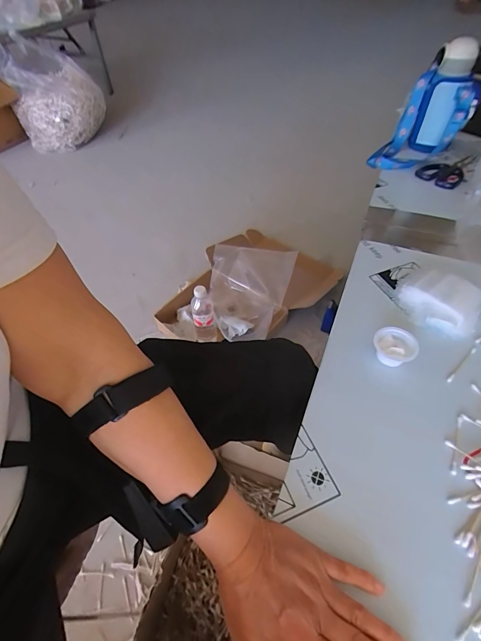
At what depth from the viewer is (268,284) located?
102.2 cm

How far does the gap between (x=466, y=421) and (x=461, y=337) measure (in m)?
0.120

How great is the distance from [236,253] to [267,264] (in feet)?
0.365

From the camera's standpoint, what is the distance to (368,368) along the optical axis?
445mm

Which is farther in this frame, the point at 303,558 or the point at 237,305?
the point at 237,305

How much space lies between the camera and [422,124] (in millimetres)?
792

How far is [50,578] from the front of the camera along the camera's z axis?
0.299m

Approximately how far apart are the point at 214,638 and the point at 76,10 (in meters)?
3.014

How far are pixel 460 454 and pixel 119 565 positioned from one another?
26.71 inches

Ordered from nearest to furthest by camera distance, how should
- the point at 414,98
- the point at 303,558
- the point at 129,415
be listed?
the point at 129,415
the point at 303,558
the point at 414,98

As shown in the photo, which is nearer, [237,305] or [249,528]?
[249,528]

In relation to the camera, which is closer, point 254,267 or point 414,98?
point 414,98

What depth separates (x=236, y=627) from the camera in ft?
0.891

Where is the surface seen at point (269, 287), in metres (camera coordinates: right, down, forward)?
(0.090, -0.101, 1.023)

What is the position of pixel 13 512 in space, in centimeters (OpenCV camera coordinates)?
(-17.3, 14.6, 25.4)

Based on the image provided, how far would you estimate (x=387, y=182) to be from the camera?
73.0 centimetres

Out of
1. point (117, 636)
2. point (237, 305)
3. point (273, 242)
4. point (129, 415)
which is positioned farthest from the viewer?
point (273, 242)

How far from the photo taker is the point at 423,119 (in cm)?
78.9

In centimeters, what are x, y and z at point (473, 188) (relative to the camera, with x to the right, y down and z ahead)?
(39.3, -22.2, 56.2)

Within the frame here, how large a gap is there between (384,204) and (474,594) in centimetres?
62.8

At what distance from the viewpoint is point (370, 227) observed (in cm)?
65.2

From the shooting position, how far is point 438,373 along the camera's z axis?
1.405ft

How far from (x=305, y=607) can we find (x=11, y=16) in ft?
9.445
